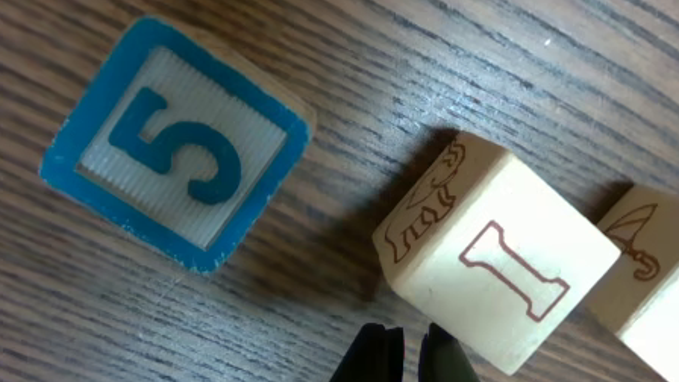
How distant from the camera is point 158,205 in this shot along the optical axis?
3.06 inches

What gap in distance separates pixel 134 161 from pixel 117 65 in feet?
0.045

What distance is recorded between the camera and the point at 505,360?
8.6cm

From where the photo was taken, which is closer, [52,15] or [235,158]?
[235,158]

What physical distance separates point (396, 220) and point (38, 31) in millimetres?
78

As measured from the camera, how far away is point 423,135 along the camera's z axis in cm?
10.6

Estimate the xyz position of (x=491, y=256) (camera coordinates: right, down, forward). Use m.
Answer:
(0.026, 0.011, 0.082)

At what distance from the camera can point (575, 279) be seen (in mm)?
82

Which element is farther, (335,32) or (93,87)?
(335,32)

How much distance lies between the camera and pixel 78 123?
74 millimetres

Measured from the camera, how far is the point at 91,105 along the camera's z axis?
74mm

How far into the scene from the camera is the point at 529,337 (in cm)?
8.5

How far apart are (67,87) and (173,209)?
4.4 cm

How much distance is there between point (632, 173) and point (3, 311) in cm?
14.2

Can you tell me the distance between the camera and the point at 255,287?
11.2cm

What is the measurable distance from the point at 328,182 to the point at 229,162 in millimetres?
35

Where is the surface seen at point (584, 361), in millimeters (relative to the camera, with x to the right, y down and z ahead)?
(62, 43, 119)

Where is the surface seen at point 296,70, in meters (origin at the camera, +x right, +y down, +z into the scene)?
(-0.009, -0.025, 0.102)

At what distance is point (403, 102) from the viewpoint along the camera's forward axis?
0.104m

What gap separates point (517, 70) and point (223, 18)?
2.44 inches
